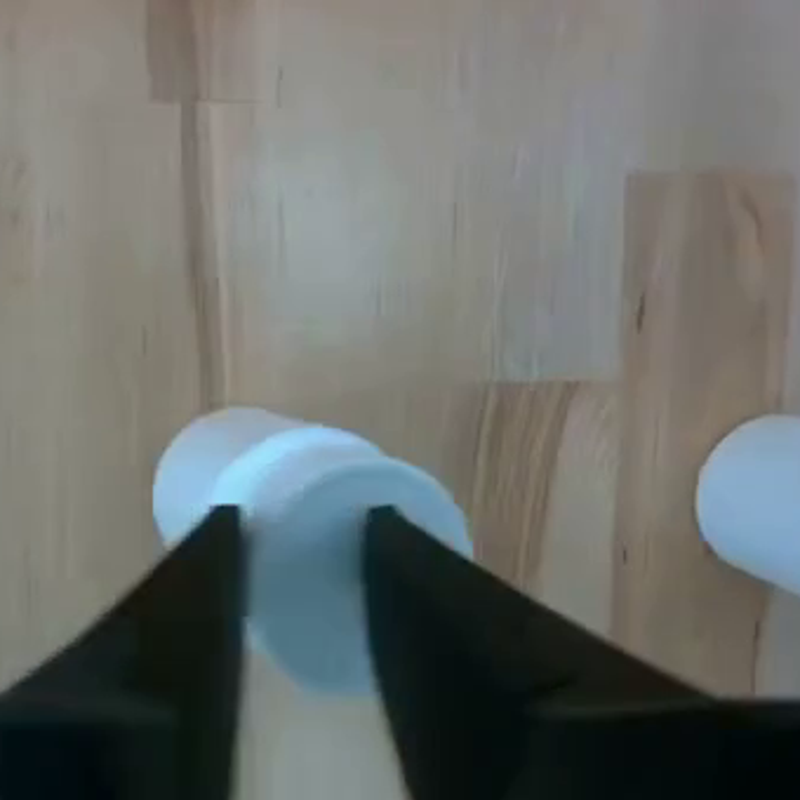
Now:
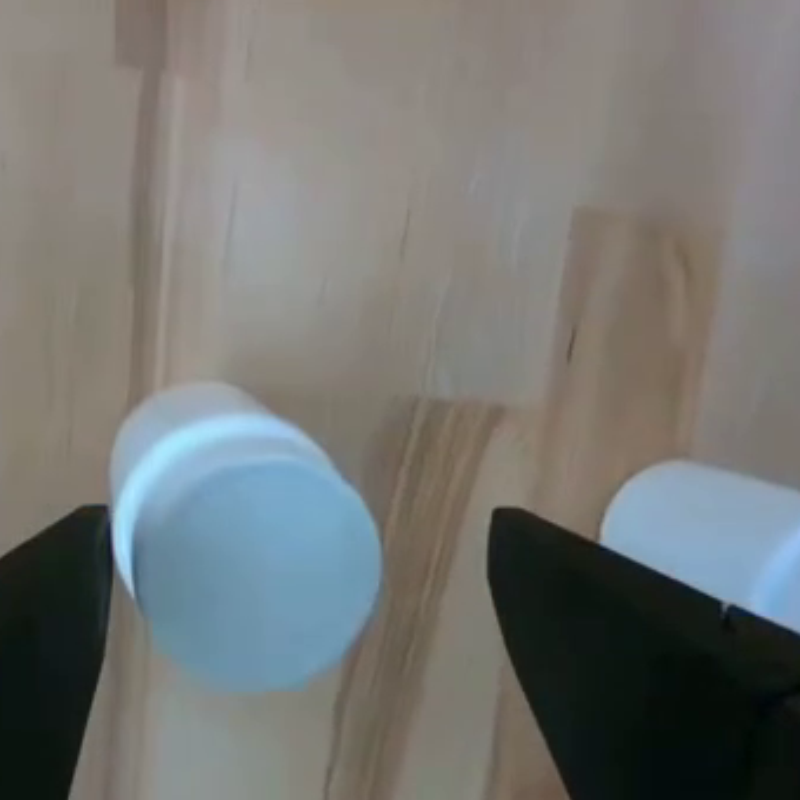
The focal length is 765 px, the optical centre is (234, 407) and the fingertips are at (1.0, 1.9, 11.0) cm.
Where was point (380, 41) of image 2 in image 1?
[407, 39]
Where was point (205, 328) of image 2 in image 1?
[267, 340]
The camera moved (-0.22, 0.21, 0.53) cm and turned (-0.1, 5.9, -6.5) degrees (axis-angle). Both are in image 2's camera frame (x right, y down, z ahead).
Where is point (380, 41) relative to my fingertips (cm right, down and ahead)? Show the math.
Same point in image 1: (407, 39)
Lens distortion: small
With the camera's turn undone = (407, 39) rotated by (0.1, -5.9, 6.5) degrees = (366, 62)
Shift in y = 62 − 41 = 21 px
Pixels from centre = 62 − 407 = -345 px
Depth = (focal length × move down − pixels from centre × move ahead) / shift = (765 × 0.21 − (-345) × 0.53) / 21 = (160.65 − (-182.85)) / 21 = 343.5 / 21 = 16.4 cm
Right of the camera = (x − centre x) × depth / focal length = (380 − 234) × 16.4 / 765 = 3.1 cm
Down from the camera = (y − centre y) × depth / focal length = (41 − 407) × 16.4 / 765 = -7.8 cm
Offset = (right, down, depth) − fingertips = (3.1, -7.8, 16.4) − (1.0, 1.9, 11.0) = (2.1, -9.7, 5.4) cm
Between the fingers? no
